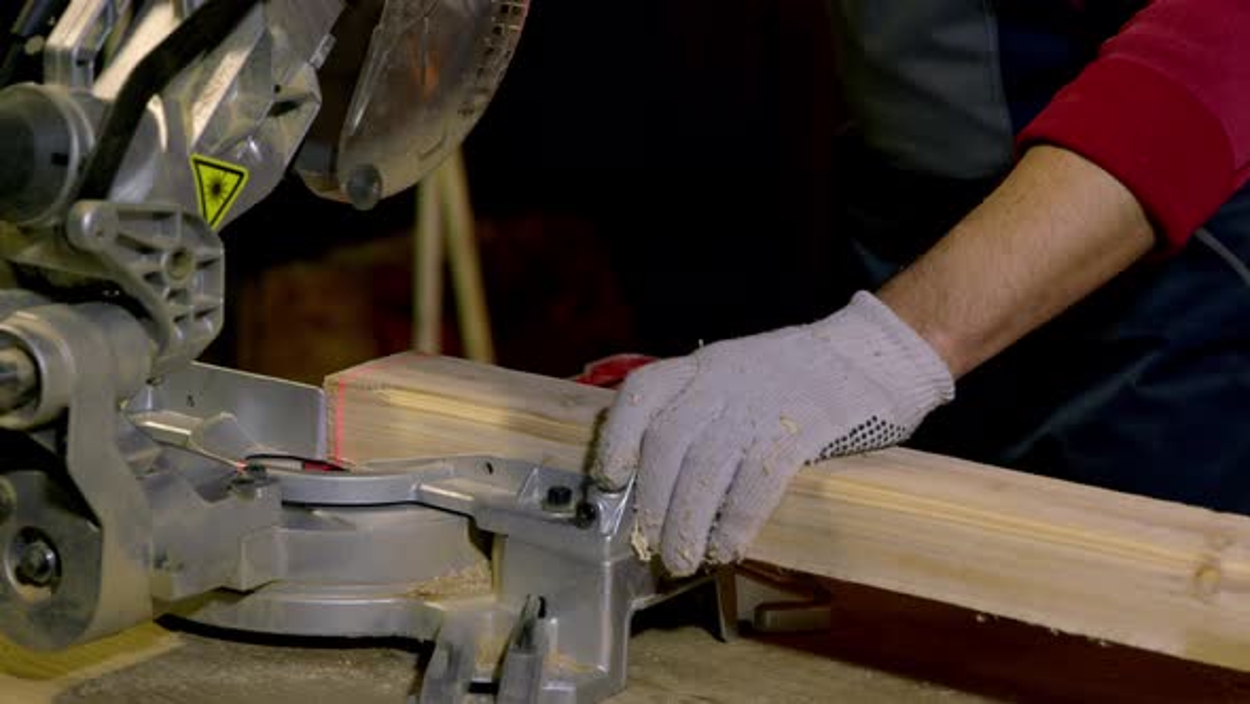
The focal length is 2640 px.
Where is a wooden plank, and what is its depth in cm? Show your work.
Location: (458, 412)
Opposite edges: (329, 406), (596, 418)
Apparent size = sqrt((596 - 329)^2 + (418 - 406)^2) = 267 px
Actual size: about 15.7 cm
Distance from the camera = focal length * actual size / apparent size = 2640 * 15.7 / 267 = 155.2 cm
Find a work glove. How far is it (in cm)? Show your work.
Location: (759, 425)
Opposite edges: (611, 488), (924, 344)
Apparent size = sqrt((924 - 611)^2 + (488 - 344)^2) = 345 px
Actual size: about 18.2 cm
Distance from the camera = focal length * actual size / apparent size = 2640 * 18.2 / 345 = 139.3 cm
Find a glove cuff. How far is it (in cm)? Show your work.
Location: (899, 359)
Opposite edges: (852, 297), (937, 406)
Apparent size = sqrt((937 - 852)^2 + (406 - 297)^2) = 138 px
Actual size: about 7.5 cm
Distance from the camera = focal length * actual size / apparent size = 2640 * 7.5 / 138 = 143.5 cm
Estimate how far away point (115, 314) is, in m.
1.291
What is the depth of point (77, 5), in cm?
130.1
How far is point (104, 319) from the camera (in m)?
1.286
